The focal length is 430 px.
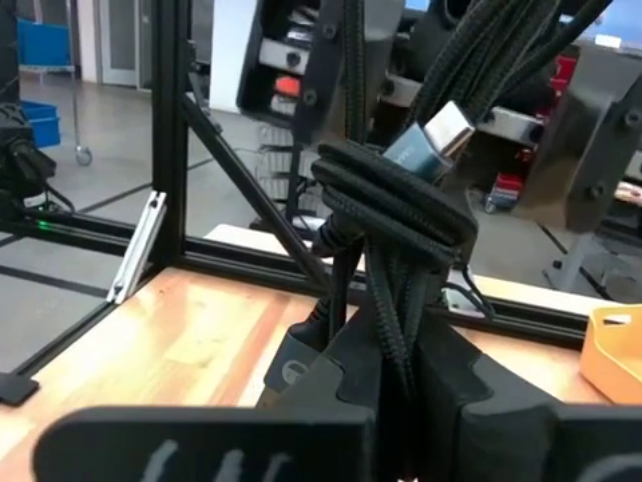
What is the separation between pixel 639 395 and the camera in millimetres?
409

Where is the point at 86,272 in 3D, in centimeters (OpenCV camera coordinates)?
(-116.1, 15.6, 217.6)

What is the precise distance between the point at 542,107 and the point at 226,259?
20.49 inches

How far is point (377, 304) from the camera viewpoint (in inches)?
3.36

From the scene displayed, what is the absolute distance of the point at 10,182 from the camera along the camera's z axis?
598 millimetres

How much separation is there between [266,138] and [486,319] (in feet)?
7.417

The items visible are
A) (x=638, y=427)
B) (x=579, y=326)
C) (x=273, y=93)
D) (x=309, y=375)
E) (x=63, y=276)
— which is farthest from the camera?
(x=63, y=276)

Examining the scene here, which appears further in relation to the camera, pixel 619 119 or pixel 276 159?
pixel 276 159

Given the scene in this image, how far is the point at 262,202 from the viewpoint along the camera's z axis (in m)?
0.549

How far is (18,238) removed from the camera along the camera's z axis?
2.400m

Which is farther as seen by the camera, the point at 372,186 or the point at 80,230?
the point at 80,230

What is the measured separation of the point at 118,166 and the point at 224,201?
3.985 feet

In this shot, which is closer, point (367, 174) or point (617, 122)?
point (367, 174)

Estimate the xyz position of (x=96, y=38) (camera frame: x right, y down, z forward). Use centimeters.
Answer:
(-251.8, -228.3, 492.6)

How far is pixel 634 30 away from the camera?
150.26 inches

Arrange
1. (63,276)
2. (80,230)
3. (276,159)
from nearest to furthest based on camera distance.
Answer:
(80,230)
(63,276)
(276,159)

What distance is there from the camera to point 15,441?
0.325 m

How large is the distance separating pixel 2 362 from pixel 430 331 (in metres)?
1.890

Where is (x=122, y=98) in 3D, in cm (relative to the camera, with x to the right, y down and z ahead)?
(-242.3, -174.3, 534.8)

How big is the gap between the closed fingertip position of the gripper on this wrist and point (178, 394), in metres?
0.335

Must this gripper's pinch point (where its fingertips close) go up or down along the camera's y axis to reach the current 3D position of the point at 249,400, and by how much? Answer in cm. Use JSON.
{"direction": "down", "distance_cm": 12.5}

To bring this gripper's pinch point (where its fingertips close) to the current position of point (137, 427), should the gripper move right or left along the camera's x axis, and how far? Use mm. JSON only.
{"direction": "left", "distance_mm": 30}

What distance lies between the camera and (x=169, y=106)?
0.524 metres

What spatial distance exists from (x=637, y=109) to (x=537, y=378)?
42.2 cm

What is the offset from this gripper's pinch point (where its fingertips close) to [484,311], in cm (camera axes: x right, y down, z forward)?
(19.9, 7.3, 44.5)

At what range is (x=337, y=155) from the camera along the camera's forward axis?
88 millimetres

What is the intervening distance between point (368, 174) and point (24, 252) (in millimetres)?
2693
